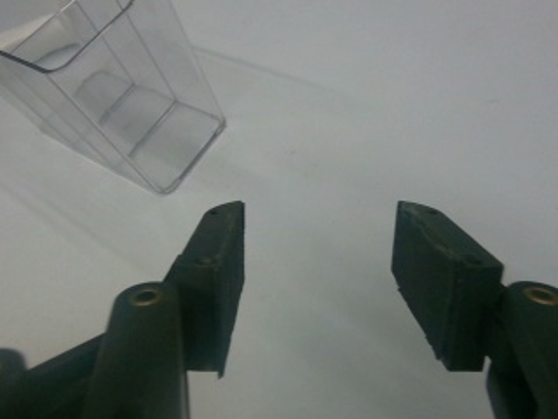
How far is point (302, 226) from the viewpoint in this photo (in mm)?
181

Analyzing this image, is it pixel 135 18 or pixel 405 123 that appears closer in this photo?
pixel 135 18

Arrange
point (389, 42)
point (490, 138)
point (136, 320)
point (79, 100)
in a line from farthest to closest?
point (389, 42), point (490, 138), point (79, 100), point (136, 320)

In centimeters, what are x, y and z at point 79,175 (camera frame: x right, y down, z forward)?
(-12.0, -2.1, 23.0)

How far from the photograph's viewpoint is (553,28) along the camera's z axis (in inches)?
8.04

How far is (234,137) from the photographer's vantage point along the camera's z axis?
0.714 feet

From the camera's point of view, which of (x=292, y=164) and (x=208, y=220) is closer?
(x=208, y=220)

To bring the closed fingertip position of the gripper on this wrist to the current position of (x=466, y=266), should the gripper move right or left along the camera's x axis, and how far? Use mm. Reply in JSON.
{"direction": "right", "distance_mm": 23}

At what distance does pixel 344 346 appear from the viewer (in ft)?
0.495

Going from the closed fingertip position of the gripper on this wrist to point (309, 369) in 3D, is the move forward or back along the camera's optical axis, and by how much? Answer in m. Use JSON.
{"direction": "forward", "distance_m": 0.037}

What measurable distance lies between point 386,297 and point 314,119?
105 millimetres

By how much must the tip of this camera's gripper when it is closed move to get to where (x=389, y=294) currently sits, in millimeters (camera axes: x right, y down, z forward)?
(35, 29, 44)

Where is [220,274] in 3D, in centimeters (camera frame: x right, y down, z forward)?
(-1.1, 1.3, 7.3)

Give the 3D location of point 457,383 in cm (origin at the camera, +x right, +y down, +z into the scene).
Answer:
(6.5, 6.3, 13.6)

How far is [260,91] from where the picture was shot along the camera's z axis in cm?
23.1

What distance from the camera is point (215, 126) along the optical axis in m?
0.222

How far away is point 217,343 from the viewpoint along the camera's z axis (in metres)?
0.073

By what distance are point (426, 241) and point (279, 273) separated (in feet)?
0.322

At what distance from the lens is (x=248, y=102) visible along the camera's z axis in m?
0.229

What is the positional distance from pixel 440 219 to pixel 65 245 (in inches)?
7.67

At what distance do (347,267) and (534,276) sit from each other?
7.3cm

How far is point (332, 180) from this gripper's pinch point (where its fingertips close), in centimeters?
8.1

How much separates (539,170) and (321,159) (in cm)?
10.0

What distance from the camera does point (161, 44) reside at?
0.174 m

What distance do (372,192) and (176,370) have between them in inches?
5.62

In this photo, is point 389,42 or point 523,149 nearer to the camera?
point 523,149

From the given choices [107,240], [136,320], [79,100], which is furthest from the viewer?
[107,240]
